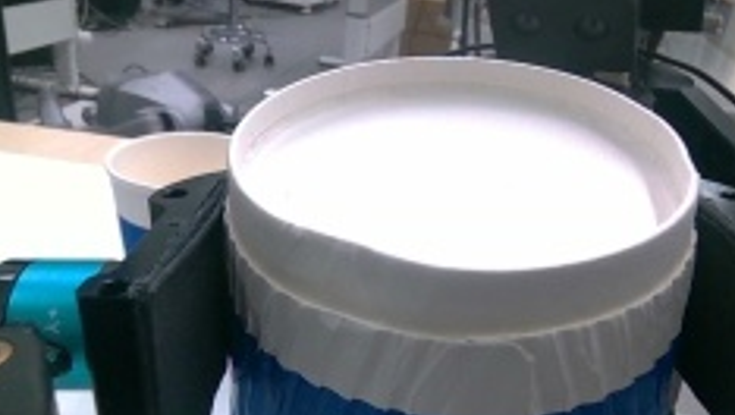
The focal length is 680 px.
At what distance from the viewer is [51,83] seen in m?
2.616

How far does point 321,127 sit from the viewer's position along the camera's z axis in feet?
0.324

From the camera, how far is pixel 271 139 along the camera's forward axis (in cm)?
9.4

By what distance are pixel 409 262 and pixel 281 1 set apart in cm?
467.3

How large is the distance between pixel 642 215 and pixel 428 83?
0.047 m

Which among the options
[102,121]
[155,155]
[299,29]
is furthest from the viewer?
[299,29]

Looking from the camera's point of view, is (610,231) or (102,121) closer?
(610,231)

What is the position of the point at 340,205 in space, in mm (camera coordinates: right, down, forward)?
(-3, 0, 82)

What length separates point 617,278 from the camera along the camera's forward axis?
72 millimetres

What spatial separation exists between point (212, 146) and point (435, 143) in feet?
0.940

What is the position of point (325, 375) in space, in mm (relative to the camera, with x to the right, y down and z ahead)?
(-5, 19, 76)

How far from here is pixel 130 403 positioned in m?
0.075

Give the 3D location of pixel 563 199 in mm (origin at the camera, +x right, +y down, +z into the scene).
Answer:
(25, -1, 85)

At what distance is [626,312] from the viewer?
74 mm

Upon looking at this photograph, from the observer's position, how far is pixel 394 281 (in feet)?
0.228

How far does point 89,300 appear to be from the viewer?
0.237 feet

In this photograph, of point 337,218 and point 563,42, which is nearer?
point 337,218

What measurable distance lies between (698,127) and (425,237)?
0.466ft

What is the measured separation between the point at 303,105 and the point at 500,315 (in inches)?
1.85

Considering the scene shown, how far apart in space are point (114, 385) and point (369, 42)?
9.245 ft

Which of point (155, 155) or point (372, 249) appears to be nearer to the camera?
point (372, 249)

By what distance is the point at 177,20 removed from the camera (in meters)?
3.957

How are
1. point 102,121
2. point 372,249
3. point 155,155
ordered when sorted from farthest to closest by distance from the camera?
point 102,121, point 155,155, point 372,249
